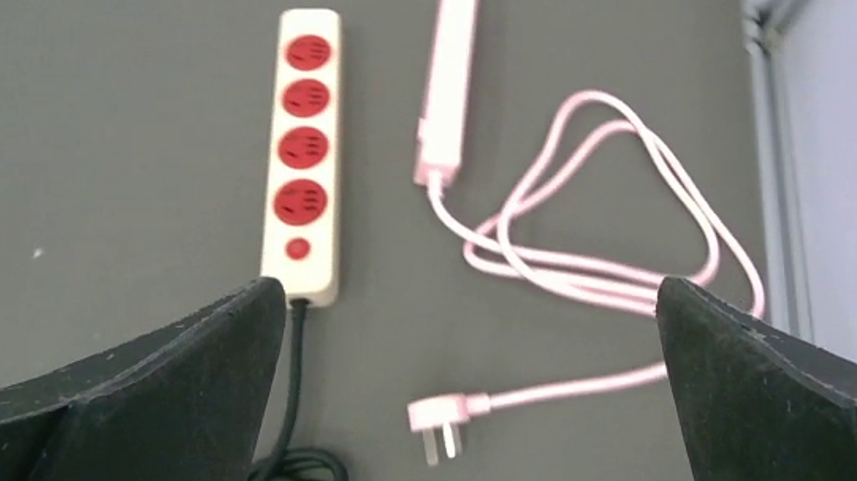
Which way is the cream power strip located at x=301, y=173, left or right of the gripper jaws? Format: JSON
=> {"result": "left"}
To get my fingers lined up with the pink strip located at x=449, y=71, which way and how far do I move sideways, in cm? Format: JSON Use signs: + is right.
=> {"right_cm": -2.4}
How far must I push the gripper forward so the fingertips line up with the pink strip located at x=449, y=71, in cm? Format: JSON
=> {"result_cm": 30.4}
